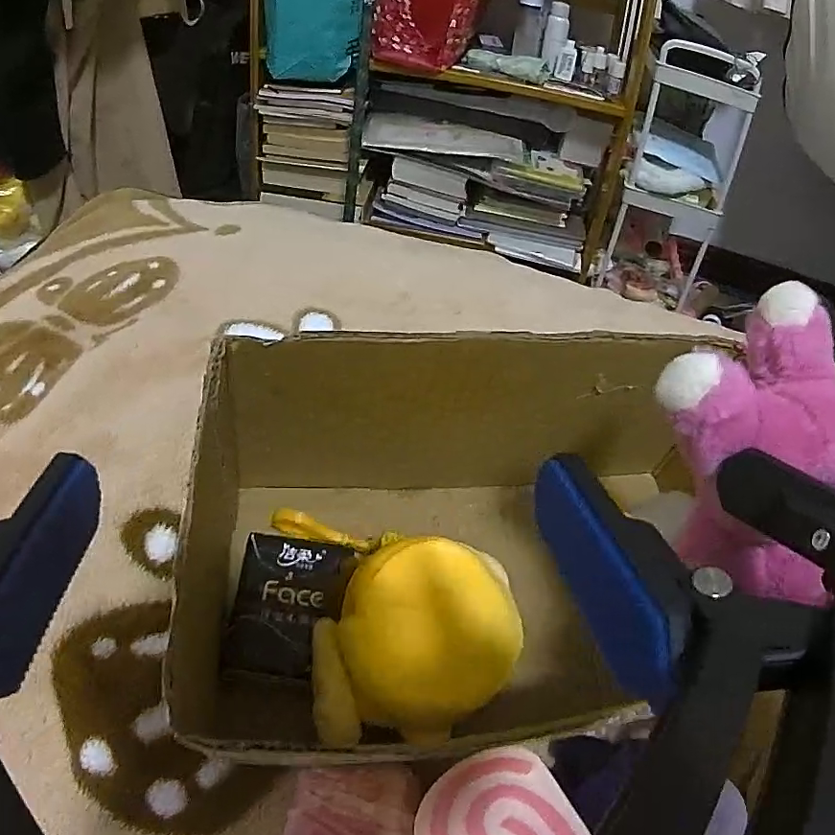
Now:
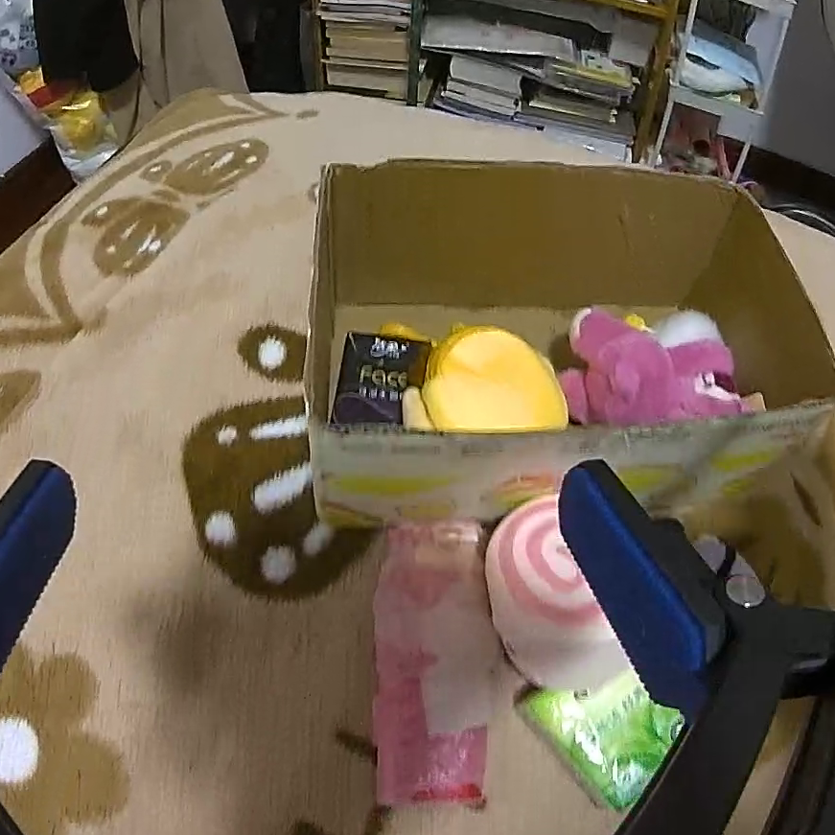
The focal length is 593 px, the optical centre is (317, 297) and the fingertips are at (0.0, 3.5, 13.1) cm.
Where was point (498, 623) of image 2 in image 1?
out of view
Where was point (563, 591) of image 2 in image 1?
out of view
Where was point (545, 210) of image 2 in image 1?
[495, 384]
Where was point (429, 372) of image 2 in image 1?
[348, 605]
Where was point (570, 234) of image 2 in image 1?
[530, 412]
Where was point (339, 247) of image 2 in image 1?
[239, 429]
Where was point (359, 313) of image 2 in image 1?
[265, 500]
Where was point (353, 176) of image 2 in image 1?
[253, 352]
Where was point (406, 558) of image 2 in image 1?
[319, 806]
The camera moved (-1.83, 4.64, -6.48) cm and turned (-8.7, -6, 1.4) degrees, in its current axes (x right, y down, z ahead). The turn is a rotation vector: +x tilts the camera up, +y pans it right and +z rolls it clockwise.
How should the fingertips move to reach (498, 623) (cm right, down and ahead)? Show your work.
Same point in image 1: out of view, so can't triangulate
Estimated depth ≈ 20.1 cm
Right of the camera ≈ 7.2 cm
Down from the camera ≈ 12.9 cm
Offset = (right, down, depth) - fingertips = (7.2, 12.9, 20.1) - (0.0, 3.5, 13.1) = (7.2, 9.4, 7.0) cm
If I closed now, would that point be between the fingertips? no
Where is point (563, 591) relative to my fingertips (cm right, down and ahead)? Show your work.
Same point in image 1: out of view, so can't triangulate
Estimated depth ≈ 19.0 cm
Right of the camera ≈ 9.3 cm
Down from the camera ≈ 11.1 cm
Offset = (right, down, depth) - fingertips = (9.3, 11.1, 19.0) - (0.0, 3.5, 13.1) = (9.3, 7.6, 5.9) cm
If I closed now, would that point be between the fingertips? no
